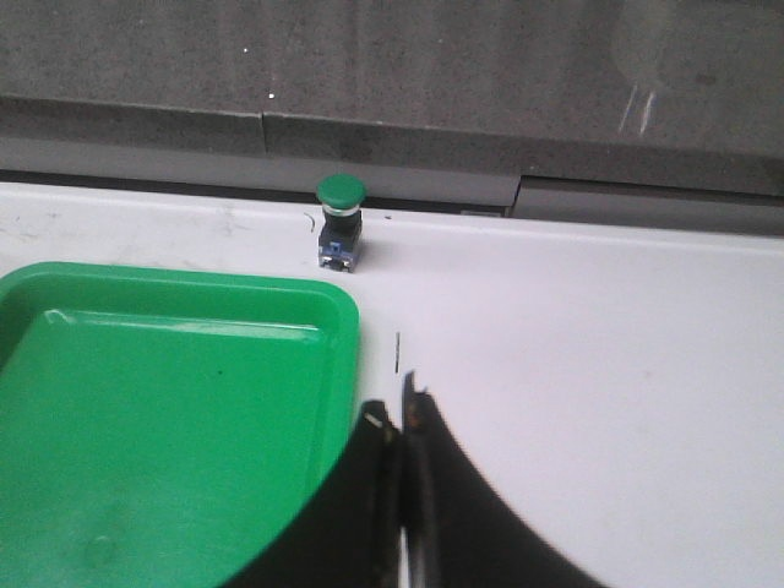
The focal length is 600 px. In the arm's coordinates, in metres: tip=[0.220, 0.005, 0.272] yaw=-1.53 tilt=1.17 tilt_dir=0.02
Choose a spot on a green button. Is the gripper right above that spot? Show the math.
Green button: at (341, 190)
Going straight down, the gripper lands: below the picture
Offset right in the picture: about -0.036 m
Offset up in the picture: about 0.321 m
Picture right, in the arm's axes = (cos(yaw), sin(yaw)) = (cos(-1.53), sin(-1.53)) = (0.041, -0.999)
Picture up, in the arm's axes = (-sin(yaw), cos(yaw)) = (0.999, 0.041)
Move = offset right * picture right + offset up * picture up = -0.036 * (0.041, -0.999) + 0.321 * (0.999, 0.041) = (0.319, 0.049) m
Goal = tip + move = (0.220, 0.005) + (0.319, 0.049) = (0.539, 0.054) m
Distance to move = sqrt(0.319^2 + 0.049^2) = 0.323 m
Lined up (within 0.02 m)? 0.323 >= 0.02, so no
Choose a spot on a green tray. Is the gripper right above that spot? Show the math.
Green tray: at (178, 403)
Going straight down, the gripper lands: below the picture
Offset right in the picture: about -0.139 m
Offset up in the picture: about 0.175 m
Picture right, in the arm's axes = (cos(yaw), sin(yaw)) = (cos(-1.53), sin(-1.53)) = (0.041, -0.999)
Picture up, in the arm's axes = (-sin(yaw), cos(yaw)) = (0.999, 0.041)
Move = offset right * picture right + offset up * picture up = -0.139 * (0.041, -0.999) + 0.175 * (0.999, 0.041) = (0.169, 0.146) m
Goal = tip + move = (0.220, 0.005) + (0.169, 0.146) = (0.389, 0.151) m
Distance to move = sqrt(0.169^2 + 0.146^2) = 0.223 m
Lined up (within 0.02 m)? 0.223 >= 0.02, so no
